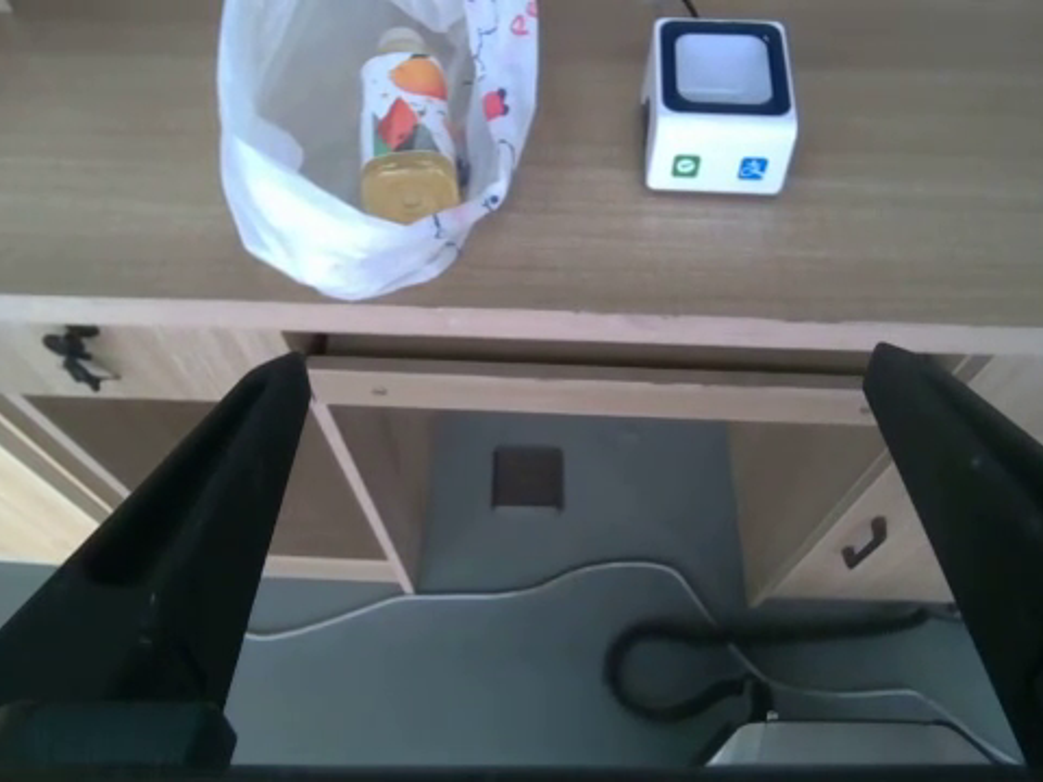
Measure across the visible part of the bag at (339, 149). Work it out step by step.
Physical span ~ 18.2 cm
Edge pixels: (222, 149), (522, 149)
Span in pixels = 522 - 222 = 300 px
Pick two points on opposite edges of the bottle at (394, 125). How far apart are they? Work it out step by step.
Physical span ~ 5.6 cm
Edge pixels: (361, 125), (448, 125)
Span in pixels = 448 - 361 = 87 px
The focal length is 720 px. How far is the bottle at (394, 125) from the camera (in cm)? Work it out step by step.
Depth = focal length * physical span / span in pixels = 720 * 5.6 / 87 = 46.3 cm
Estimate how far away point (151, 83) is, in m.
0.591
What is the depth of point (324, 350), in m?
0.585
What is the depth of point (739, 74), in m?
0.488
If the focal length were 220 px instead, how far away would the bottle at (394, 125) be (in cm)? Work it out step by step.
Depth = focal length * physical span / span in pixels = 220 * 5.6 / 87 = 14.2 cm
